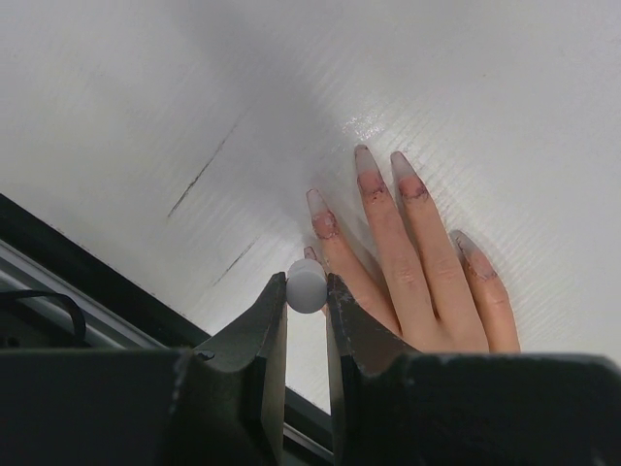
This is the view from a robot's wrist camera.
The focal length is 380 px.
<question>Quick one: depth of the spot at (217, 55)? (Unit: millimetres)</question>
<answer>163 millimeters.</answer>
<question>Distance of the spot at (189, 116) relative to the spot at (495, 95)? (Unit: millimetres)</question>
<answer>138 millimeters.</answer>
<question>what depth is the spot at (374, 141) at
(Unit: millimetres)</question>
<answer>176 millimeters.</answer>
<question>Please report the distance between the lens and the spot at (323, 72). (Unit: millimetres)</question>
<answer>166 millimeters.</answer>
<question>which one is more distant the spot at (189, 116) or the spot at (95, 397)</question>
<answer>The spot at (189, 116).</answer>
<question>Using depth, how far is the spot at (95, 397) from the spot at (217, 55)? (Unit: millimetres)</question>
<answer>161 millimeters.</answer>
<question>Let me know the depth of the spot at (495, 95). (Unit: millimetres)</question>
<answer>169 millimeters.</answer>
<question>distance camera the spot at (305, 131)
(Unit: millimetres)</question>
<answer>174 millimeters.</answer>
